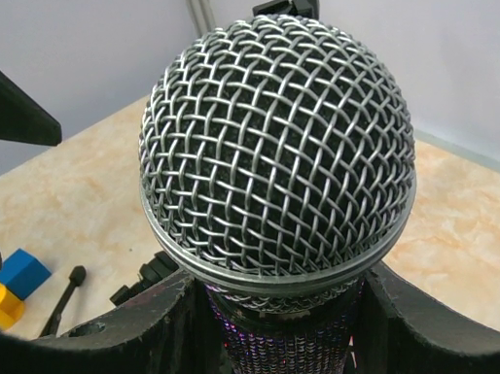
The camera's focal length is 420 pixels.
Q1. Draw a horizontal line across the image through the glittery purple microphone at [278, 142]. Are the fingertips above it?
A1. no

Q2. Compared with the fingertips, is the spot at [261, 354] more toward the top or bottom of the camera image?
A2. bottom

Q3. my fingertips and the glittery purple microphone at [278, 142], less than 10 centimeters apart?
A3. yes

